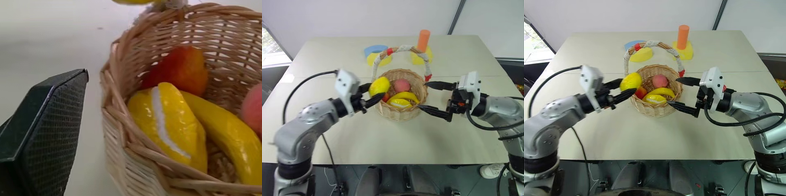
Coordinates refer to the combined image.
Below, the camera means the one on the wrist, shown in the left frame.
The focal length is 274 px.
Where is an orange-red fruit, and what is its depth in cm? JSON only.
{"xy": [178, 70], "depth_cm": 26.4}
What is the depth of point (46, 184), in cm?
6.6
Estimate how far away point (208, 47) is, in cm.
28.5
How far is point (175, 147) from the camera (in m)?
0.19
